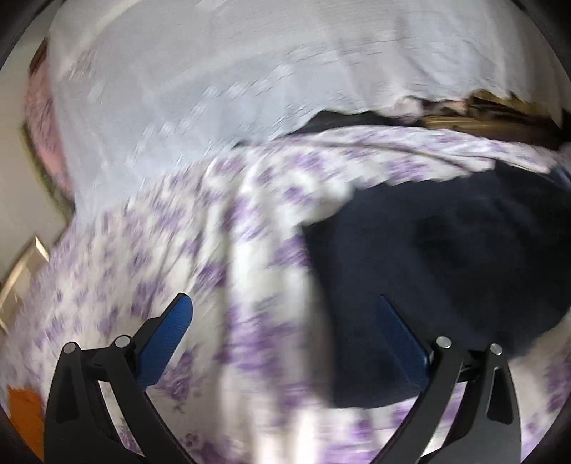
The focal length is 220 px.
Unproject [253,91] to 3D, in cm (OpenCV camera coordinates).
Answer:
(-7.1, -34.6, 44.3)

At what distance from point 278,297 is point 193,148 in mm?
532

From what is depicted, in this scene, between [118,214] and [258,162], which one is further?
[118,214]

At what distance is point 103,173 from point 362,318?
30.75 inches

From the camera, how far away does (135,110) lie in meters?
0.440

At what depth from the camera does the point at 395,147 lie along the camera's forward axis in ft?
1.041

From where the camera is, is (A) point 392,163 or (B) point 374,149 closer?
(A) point 392,163

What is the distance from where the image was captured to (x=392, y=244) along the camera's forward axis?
0.589ft

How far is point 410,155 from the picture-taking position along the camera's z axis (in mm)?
294

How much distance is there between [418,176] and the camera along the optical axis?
261 millimetres

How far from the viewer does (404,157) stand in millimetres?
297

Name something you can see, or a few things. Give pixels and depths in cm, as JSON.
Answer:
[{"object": "bedspread", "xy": [232, 250], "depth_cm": 21.6}, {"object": "navy garment", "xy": [446, 257], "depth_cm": 14.9}]

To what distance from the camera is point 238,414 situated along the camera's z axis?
0.100m

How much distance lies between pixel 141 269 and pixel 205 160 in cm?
30.0

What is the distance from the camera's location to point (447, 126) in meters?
0.376

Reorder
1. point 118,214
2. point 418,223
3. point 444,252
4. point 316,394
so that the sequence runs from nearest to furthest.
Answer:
point 316,394
point 444,252
point 418,223
point 118,214

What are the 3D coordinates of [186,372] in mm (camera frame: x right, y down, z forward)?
(-73, 105, 132)

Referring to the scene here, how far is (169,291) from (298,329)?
0.469ft
